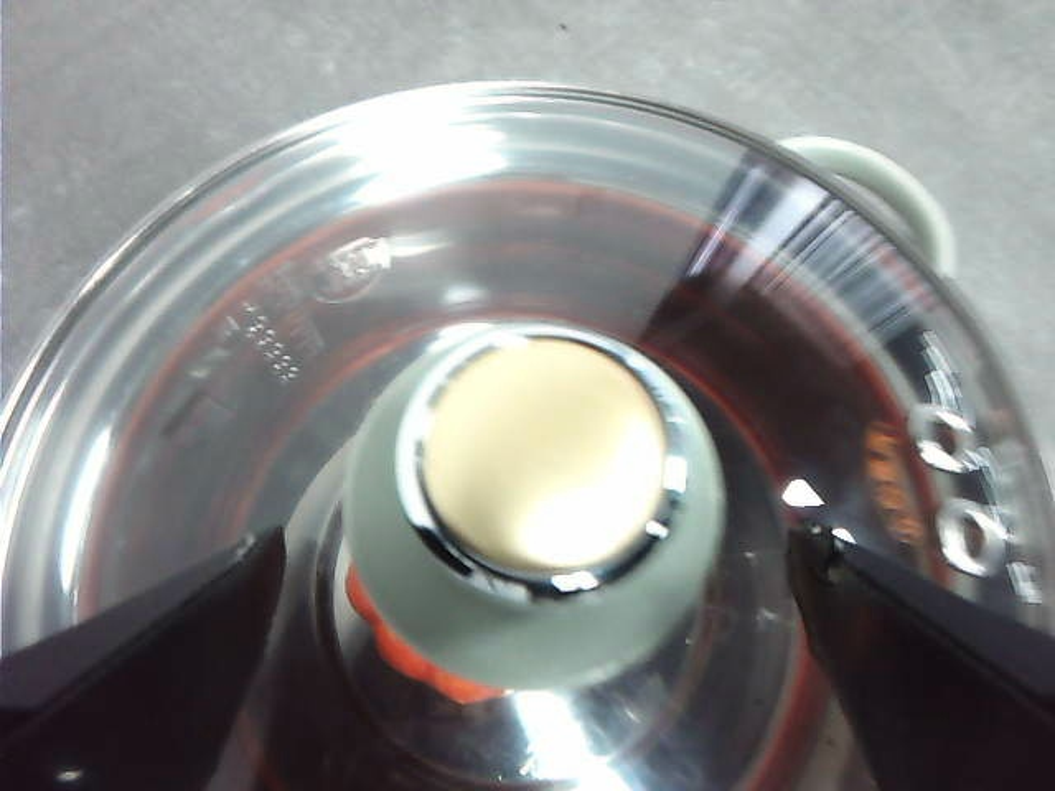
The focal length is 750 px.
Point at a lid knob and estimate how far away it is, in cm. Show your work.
Position in the image: (544, 493)
Opposite edges: (421, 457), (663, 457)
Span in the image = 663 - 421 = 242 px
Actual span: about 3.9 cm
Depth = focal length * actual span / span in the image = 750 * 3.9 / 242 = 12.1 cm
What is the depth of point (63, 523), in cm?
17.4
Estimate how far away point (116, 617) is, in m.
0.10
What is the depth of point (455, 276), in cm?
22.4
